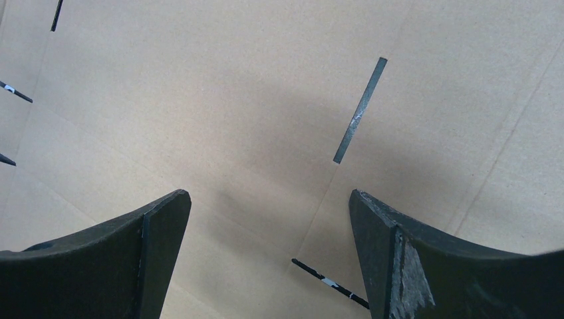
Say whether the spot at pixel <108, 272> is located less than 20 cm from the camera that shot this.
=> yes
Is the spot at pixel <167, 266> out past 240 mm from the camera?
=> no
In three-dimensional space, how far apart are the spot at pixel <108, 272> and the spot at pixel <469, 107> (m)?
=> 0.159 m
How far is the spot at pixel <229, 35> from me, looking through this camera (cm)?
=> 17.9 cm
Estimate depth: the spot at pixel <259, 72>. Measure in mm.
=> 172 mm
